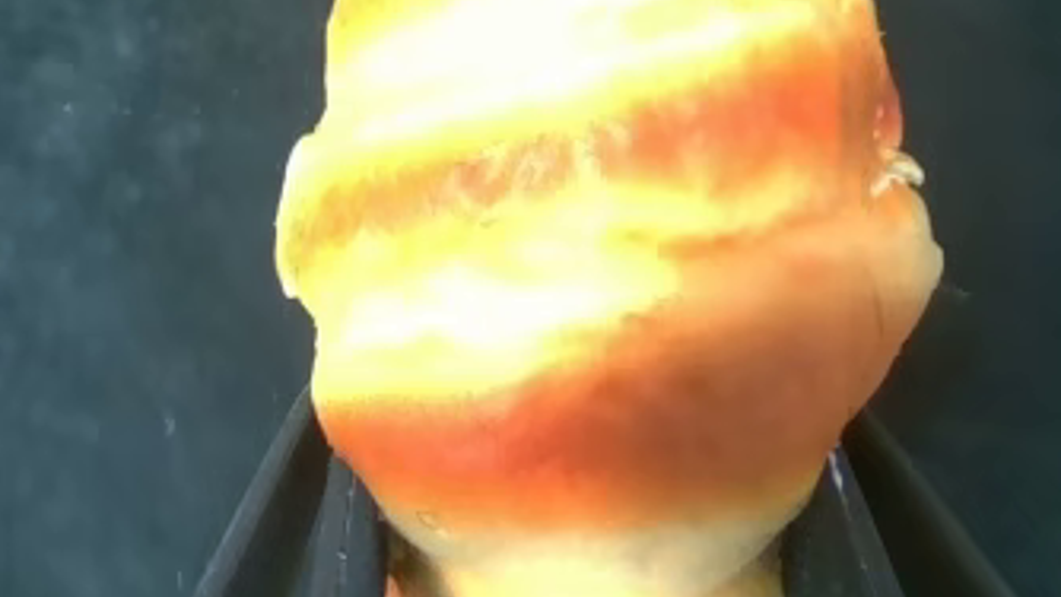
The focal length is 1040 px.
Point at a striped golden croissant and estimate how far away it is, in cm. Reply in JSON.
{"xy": [614, 258], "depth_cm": 8.6}
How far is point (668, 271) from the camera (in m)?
0.086
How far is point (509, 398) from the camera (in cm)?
8.8
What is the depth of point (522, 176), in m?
0.088
